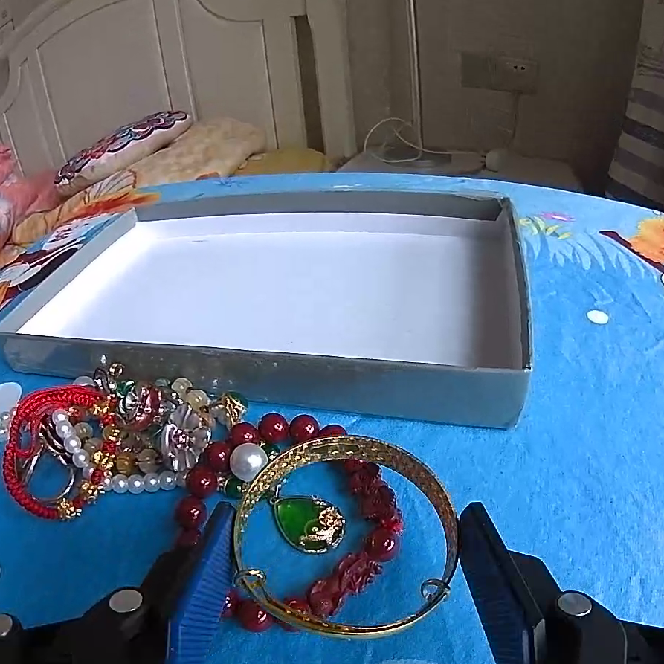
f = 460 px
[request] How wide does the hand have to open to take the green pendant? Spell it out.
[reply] Twenty-four millimetres
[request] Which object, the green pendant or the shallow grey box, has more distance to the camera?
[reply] The shallow grey box
